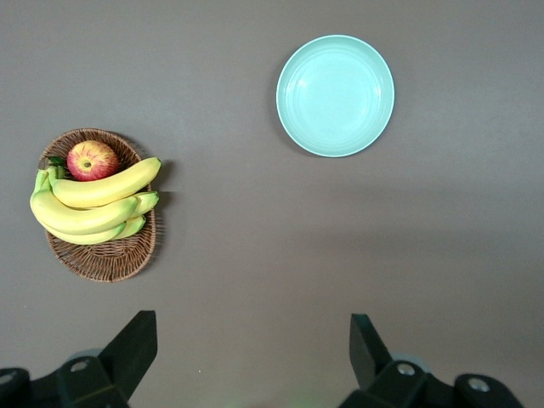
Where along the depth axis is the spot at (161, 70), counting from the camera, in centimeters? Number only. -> 57.2
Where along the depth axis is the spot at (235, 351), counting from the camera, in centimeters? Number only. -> 66.5
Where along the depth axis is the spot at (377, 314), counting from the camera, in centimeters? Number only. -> 64.6
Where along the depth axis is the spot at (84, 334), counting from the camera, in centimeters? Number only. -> 66.3
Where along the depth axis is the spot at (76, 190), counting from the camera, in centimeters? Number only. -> 52.2
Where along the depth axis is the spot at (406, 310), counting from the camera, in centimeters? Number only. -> 64.3
